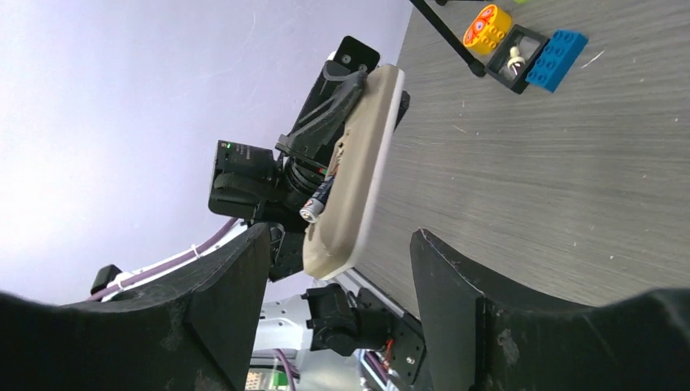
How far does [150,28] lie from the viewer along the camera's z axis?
629mm

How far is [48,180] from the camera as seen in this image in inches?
24.02

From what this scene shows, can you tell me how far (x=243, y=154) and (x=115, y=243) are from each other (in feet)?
1.653

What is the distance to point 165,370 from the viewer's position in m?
0.065

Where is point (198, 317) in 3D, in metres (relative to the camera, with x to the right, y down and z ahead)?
(-0.034, 0.027, 0.079)

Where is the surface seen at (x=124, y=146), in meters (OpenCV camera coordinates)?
(-0.413, -0.094, 0.646)

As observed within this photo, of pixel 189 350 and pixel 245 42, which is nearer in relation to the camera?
pixel 189 350

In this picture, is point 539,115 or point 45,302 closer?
point 539,115

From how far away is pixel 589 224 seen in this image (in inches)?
13.62

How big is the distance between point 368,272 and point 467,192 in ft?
0.871

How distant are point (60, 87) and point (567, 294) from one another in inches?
31.55

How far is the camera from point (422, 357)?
1.609ft

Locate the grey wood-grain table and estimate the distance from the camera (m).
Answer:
(530, 179), 0.414 m

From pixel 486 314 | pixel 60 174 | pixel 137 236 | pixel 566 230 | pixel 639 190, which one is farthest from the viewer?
pixel 137 236

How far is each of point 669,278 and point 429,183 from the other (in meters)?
0.330

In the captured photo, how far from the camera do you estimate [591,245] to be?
0.340 m

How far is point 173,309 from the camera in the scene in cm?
6.8

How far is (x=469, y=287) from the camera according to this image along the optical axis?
85mm
